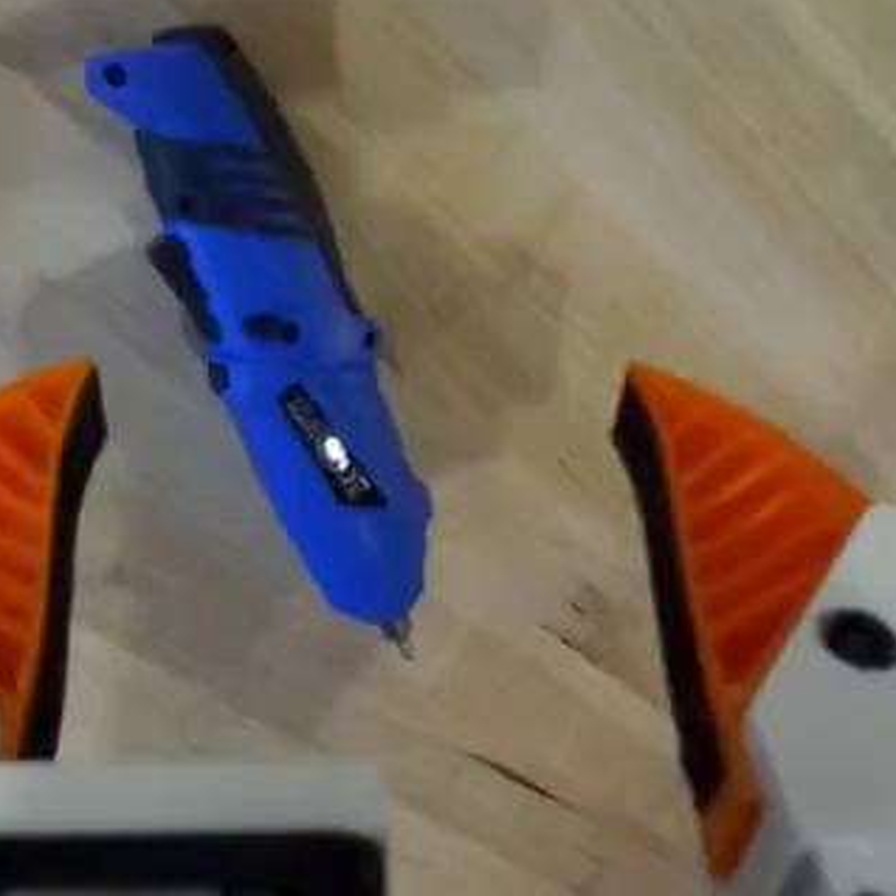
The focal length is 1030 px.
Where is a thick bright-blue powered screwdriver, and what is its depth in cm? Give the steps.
Position in the image: (260, 308)
Edge pixels: (207, 370), (358, 307)
Size in the image = sqrt((358 - 207)^2 + (370 - 307)^2) = 164 px
Real size ≈ 4.5 cm
Distance = focal length * real size / size in the image = 1030 * 4.5 / 164 = 28.3 cm
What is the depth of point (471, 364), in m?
0.36
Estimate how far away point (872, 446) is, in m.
0.42
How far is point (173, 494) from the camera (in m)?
0.34
